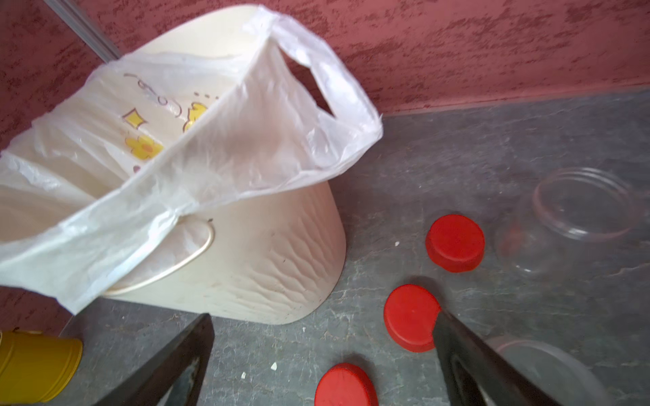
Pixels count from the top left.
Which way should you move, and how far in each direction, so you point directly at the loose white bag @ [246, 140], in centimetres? left by 4.2 cm and up by 5.9 cm
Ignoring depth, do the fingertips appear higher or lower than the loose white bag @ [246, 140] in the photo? lower
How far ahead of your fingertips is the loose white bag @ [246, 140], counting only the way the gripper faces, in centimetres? about 6.1 cm
